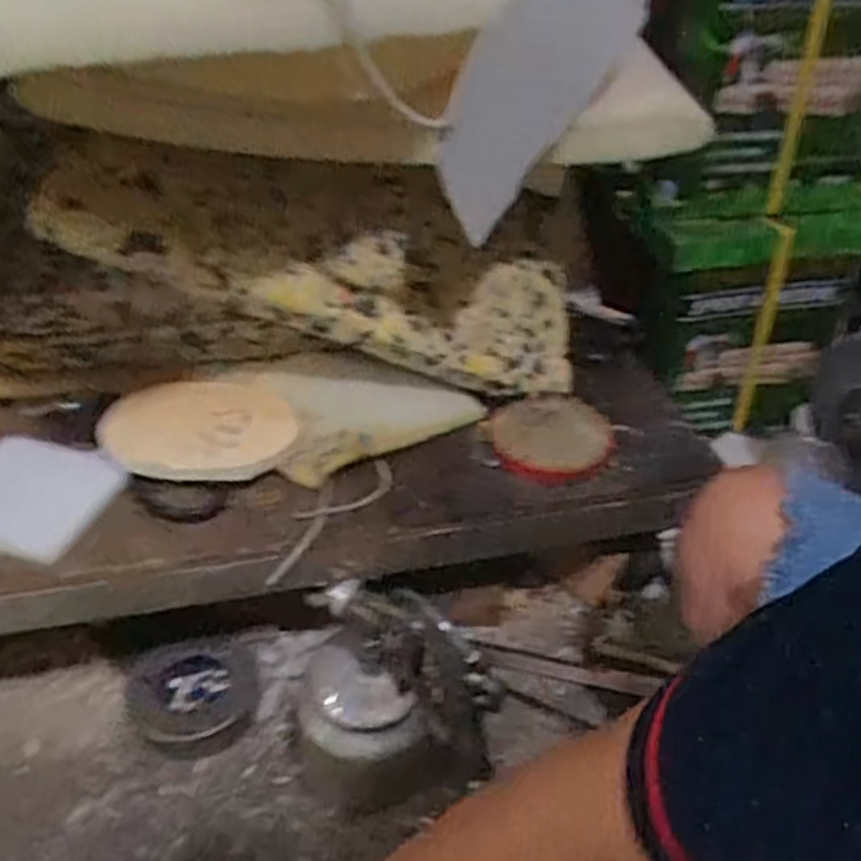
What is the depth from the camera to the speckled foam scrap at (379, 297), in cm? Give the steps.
Opposite edges: (248, 284), (569, 347)
True size parallel to the image plane ~ 29.1 cm
Apparent size = sqrt((569 - 248)**2 + (347 - 284)**2) = 327 px
Focal length ~ 820 px
Depth = focal length * true size / apparent size = 820 * 29.1 / 327 = 73.0 cm
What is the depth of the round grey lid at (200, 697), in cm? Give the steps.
Opposite edges: (125, 697), (259, 697)
True size parallel to the image plane ~ 11.2 cm
Apparent size = 259 - 125 = 134 px
Depth = focal length * true size / apparent size = 820 * 11.2 / 134 = 68.5 cm
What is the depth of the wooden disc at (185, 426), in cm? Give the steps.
Opposite edges: (95, 431), (299, 431)
True size parallel to the image plane ~ 16.9 cm
Apparent size = 299 - 95 = 204 px
Depth = focal length * true size / apparent size = 820 * 16.9 / 204 = 67.9 cm
